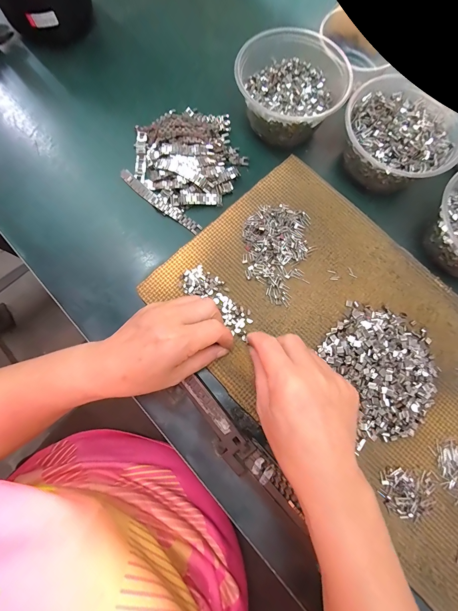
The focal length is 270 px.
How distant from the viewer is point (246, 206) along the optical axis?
33.6cm

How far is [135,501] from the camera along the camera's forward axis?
0.952 feet

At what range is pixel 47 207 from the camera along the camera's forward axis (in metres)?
0.341

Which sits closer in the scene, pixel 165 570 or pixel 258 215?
pixel 165 570

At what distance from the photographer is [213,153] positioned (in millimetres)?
339

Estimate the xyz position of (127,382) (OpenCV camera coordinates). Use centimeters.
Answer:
(-8.6, 6.6, 23.1)

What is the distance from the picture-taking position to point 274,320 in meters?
0.304

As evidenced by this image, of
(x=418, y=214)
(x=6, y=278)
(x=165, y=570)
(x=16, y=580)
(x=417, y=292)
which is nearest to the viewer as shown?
(x=16, y=580)

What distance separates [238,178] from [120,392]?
0.287 metres

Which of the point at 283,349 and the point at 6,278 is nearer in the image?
the point at 283,349

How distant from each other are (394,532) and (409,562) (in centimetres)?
2.6

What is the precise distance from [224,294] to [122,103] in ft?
1.019

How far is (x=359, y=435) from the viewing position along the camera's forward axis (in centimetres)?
27.5

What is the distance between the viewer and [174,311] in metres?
0.243

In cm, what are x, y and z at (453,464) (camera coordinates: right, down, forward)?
(22.5, 15.9, 27.3)

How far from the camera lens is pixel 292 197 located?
34.2cm

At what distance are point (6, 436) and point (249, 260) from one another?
284 mm

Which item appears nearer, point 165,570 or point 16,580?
point 16,580

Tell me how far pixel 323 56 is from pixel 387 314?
1.075 ft

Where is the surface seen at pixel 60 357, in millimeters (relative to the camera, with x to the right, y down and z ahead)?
(-157, 49, 255)

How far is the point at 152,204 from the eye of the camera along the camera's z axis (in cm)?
33.5

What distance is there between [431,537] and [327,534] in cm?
16.4

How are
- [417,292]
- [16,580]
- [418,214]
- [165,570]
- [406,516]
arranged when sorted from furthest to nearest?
[418,214] → [417,292] → [406,516] → [165,570] → [16,580]
